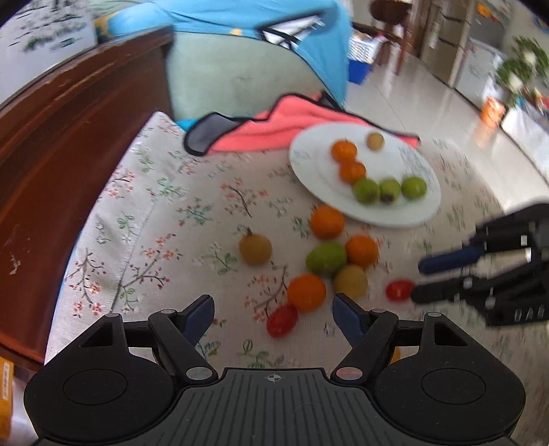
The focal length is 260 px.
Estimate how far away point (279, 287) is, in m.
0.211
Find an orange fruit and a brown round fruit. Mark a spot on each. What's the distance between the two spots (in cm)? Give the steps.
Orange fruit: pixel (305, 294), depth ≈ 18.6 cm
Brown round fruit: pixel (254, 246), depth ≈ 21.3 cm
Difference in the image plane ≈ 5.3 cm
Depth difference = 21.3 - 18.6 = 2.7 cm
Straight-line distance = sqrt(difference in the image plane^2 + depth difference^2) = sqrt(5.3^2 + 2.7^2) = 5.9 cm
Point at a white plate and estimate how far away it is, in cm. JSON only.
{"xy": [315, 167], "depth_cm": 30.0}
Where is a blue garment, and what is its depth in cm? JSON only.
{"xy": [311, 28], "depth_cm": 29.5}
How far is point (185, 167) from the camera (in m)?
0.318
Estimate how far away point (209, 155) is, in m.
0.331
